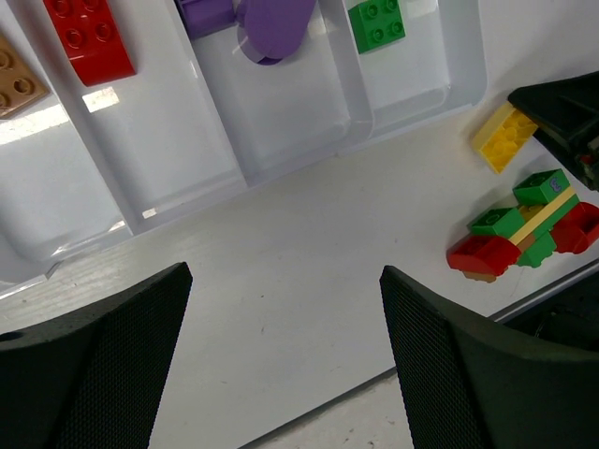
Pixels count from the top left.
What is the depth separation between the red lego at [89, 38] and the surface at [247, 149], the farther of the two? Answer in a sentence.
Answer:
The distance from the camera to the surface at [247, 149] exceeds that to the red lego at [89, 38] by 6.3 cm.
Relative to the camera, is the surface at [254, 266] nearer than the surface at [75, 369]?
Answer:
No.
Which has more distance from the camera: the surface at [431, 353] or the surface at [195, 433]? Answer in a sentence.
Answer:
Of the pair the surface at [195, 433] and the surface at [431, 353], the one farther out is the surface at [195, 433].
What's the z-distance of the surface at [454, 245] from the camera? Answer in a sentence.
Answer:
Seen from the camera, the surface at [454, 245] lies at a depth of 36.2 cm.
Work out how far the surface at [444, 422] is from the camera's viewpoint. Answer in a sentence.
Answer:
From the lens, the surface at [444, 422] is about 8.6 cm away.
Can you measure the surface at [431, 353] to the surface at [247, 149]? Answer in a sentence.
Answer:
The straight-line distance between the surface at [431, 353] and the surface at [247, 149] is 21.3 cm.
